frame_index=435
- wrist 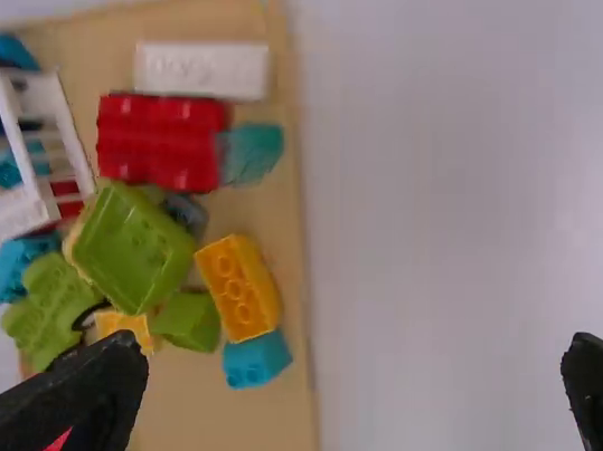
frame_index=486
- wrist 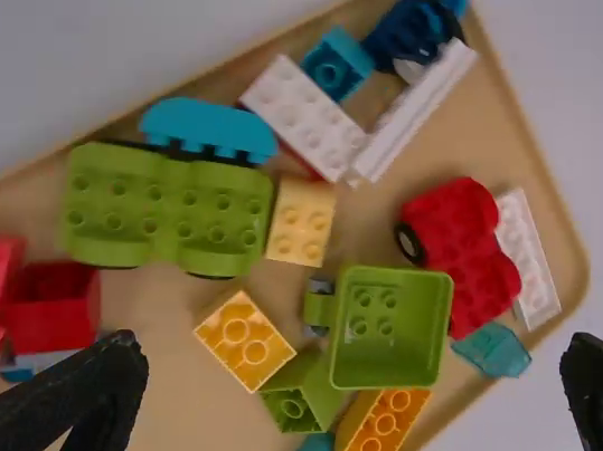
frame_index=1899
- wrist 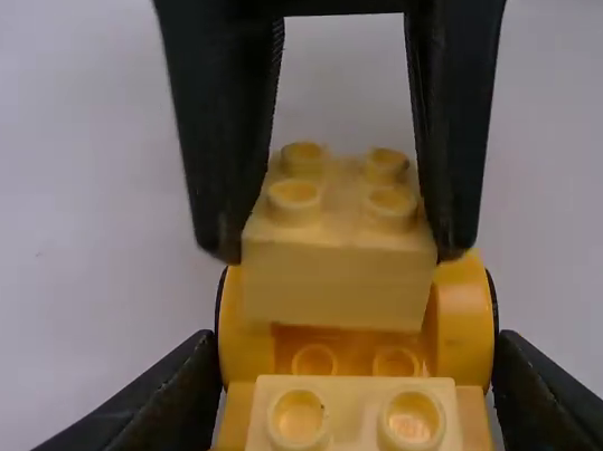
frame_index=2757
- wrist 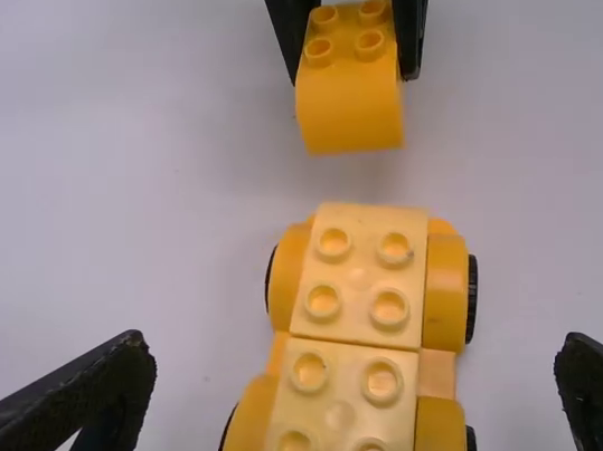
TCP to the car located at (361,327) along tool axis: 0.010 m
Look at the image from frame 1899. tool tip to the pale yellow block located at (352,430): 0.033 m
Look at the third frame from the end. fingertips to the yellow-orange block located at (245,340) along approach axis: 0.107 m
